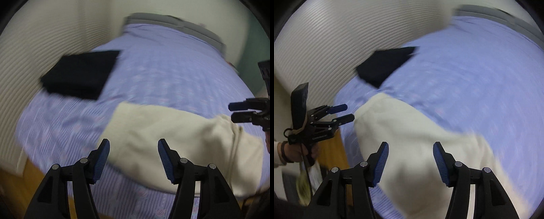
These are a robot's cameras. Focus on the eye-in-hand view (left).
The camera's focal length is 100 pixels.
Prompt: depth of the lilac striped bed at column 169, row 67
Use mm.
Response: 446 mm.

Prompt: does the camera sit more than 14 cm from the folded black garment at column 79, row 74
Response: Yes.

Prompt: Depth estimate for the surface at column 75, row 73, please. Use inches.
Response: 12.6 in.

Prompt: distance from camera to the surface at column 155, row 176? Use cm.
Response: 17.3 cm.

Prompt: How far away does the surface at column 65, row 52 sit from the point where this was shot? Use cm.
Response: 94.9 cm.

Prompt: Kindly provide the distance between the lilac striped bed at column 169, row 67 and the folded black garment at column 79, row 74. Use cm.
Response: 39.5 cm.

